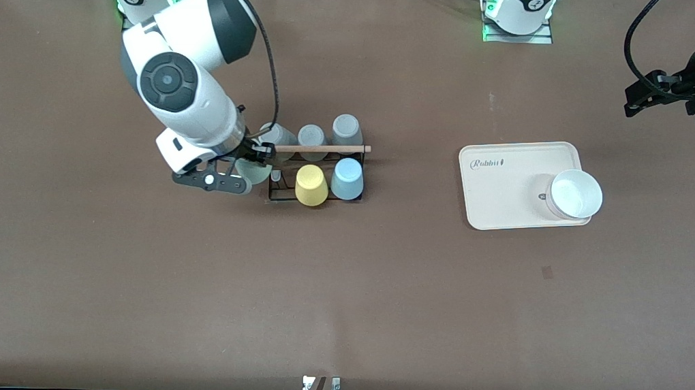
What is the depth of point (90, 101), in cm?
120.0
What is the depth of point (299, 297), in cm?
102.9
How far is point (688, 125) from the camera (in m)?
1.171
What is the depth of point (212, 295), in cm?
103.2
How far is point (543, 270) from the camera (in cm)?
104.8
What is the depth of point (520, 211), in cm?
109.2
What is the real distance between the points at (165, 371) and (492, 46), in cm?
117.2
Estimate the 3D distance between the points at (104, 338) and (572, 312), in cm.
106.2
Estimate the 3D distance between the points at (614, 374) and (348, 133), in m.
0.790
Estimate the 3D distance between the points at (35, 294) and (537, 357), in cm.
115.5
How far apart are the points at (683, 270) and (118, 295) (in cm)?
132.8
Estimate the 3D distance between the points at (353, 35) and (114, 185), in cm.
75.5
